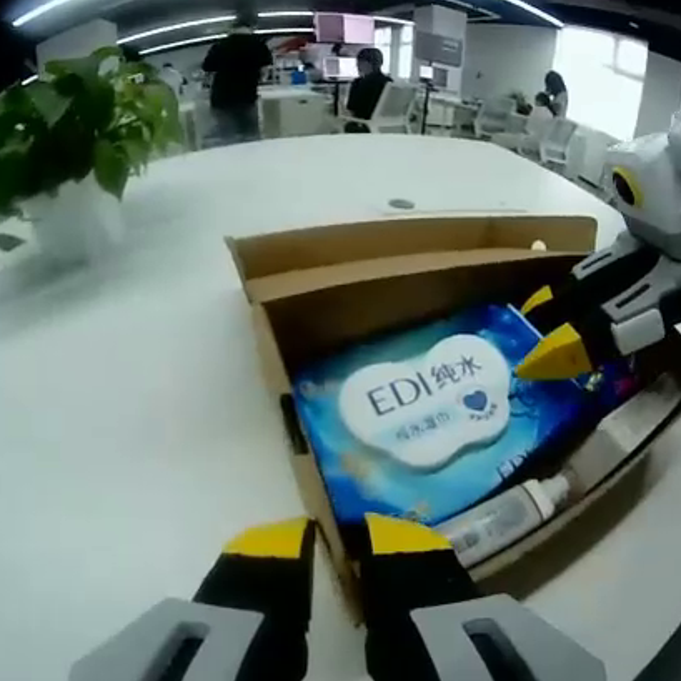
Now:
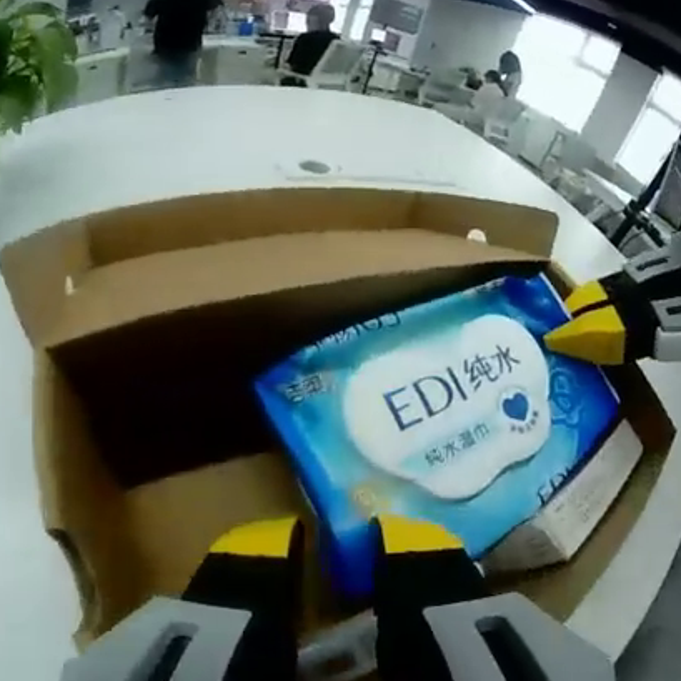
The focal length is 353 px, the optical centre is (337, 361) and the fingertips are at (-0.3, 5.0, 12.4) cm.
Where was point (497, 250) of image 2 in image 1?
[552, 253]
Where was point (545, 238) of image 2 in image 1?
[590, 239]
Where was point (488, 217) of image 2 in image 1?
[545, 229]
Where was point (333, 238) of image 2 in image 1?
[428, 256]
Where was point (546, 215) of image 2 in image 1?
[588, 221]
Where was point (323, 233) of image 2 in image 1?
[422, 254]
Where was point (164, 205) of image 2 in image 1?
[301, 232]
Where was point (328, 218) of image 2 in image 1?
[426, 242]
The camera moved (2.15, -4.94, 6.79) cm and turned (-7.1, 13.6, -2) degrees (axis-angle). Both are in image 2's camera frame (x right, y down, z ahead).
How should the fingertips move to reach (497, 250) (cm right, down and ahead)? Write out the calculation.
Match in image 1: (552, 253)
Lens distortion: too large to triangulate
Depth by eye: about 22.0 cm
Right of the camera: about 11.1 cm
Down from the camera: about -7.8 cm
Offset = (right, down, depth) - fingertips = (11.1, -7.8, 22.0) - (-0.3, 5.0, 12.4) = (11.4, -12.8, 9.6) cm
Between the fingers? no
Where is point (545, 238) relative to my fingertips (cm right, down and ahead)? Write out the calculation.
Match in image 1: (590, 239)
Lens distortion: too large to triangulate
Depth by eye: about 21.7 cm
Right of the camera: about 15.4 cm
Down from the camera: about -9.1 cm
Offset = (right, down, depth) - fingertips = (15.4, -9.1, 21.7) - (-0.3, 5.0, 12.4) = (15.7, -14.1, 9.3) cm
Between the fingers? no
